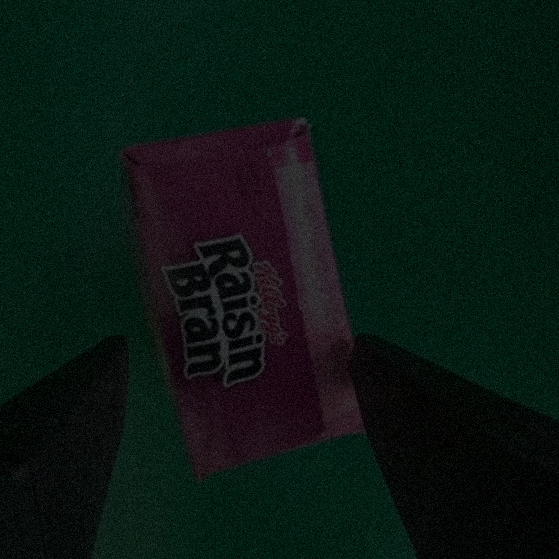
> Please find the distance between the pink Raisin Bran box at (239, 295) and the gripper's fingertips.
1.7cm
